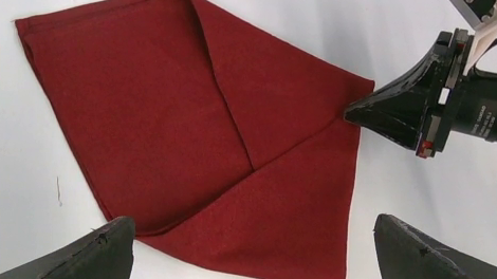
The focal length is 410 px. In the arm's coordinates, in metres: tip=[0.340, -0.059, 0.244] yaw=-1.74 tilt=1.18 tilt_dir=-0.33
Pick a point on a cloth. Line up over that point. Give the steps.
Cloth: pixel (206, 131)
Spot straight below the gripper: (159, 262)
Gap right in the picture: about 0.037 m
Gap up in the picture: about 0.126 m
Picture right, in the arm's axes = (cos(yaw), sin(yaw)) = (cos(-1.74), sin(-1.74)) = (-0.168, -0.986)
Picture up, in the arm's axes = (-sin(yaw), cos(yaw)) = (0.986, -0.168)
Move = gap right * picture right + gap up * picture up = 0.037 * (-0.168, -0.986) + 0.126 * (0.986, -0.168) = (0.118, -0.058) m
Goal = tip + move = (0.340, -0.059) + (0.118, -0.058) = (0.458, -0.117) m
Length of the move = sqrt(0.118^2 + (-0.058)^2) = 0.131 m
Lined up already (within 0.02 m)? 0.131 >= 0.02, so no
